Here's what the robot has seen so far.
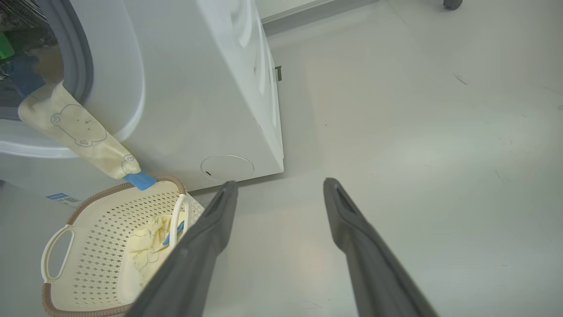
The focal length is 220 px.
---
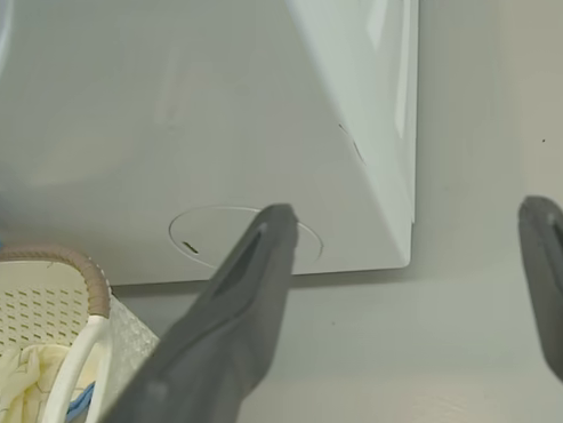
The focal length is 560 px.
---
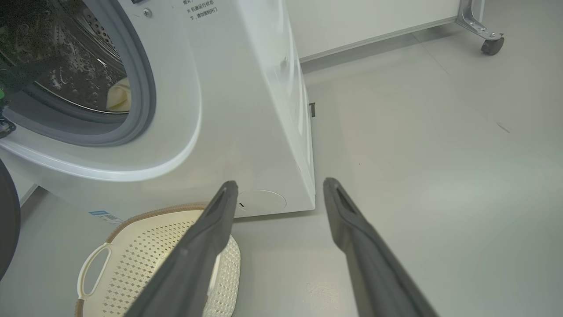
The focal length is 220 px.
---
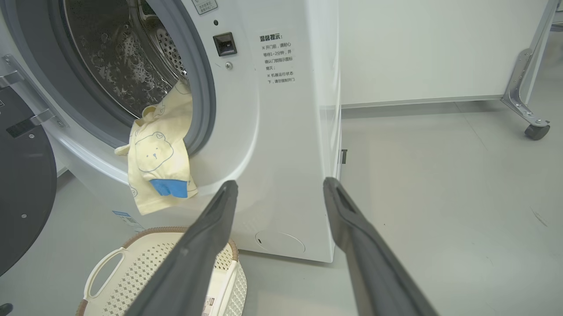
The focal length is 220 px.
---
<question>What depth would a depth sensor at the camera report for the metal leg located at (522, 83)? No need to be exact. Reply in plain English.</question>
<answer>Maybe 695 mm.</answer>
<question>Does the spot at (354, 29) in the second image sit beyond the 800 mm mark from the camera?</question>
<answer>no</answer>
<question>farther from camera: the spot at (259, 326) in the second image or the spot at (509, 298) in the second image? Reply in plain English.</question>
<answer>That would be the spot at (509, 298) in the second image.</answer>
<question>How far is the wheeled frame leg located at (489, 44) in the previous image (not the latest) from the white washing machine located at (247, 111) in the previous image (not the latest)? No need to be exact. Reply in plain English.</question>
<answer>My estimate is 846 mm.</answer>
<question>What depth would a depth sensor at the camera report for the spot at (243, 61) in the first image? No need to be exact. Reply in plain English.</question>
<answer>332 mm.</answer>
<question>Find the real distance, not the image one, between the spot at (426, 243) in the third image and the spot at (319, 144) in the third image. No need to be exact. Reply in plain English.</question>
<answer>My estimate is 357 mm.</answer>
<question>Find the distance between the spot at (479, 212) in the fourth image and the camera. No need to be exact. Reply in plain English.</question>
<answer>Around 512 mm.</answer>
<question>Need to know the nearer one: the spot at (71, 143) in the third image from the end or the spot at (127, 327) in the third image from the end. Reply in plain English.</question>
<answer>It looks like the spot at (71, 143) in the third image from the end is nearer.</answer>
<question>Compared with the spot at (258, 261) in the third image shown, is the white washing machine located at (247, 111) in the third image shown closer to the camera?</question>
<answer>yes</answer>
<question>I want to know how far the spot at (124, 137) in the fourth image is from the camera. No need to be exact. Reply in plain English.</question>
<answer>Somewhere near 404 mm.</answer>
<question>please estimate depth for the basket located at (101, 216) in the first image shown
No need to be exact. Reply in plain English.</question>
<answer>The basket located at (101, 216) in the first image shown sits about 470 mm away.</answer>
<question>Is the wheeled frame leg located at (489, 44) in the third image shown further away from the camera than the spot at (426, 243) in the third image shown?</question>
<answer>yes</answer>
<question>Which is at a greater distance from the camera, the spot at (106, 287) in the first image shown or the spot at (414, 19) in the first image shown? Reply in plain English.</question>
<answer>The spot at (414, 19) in the first image shown, it's more distant.</answer>
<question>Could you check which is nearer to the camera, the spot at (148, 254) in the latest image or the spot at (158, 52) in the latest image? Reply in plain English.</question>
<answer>Closer: the spot at (148, 254) in the latest image</answer>
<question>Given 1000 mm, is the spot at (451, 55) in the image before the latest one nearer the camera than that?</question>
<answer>yes</answer>
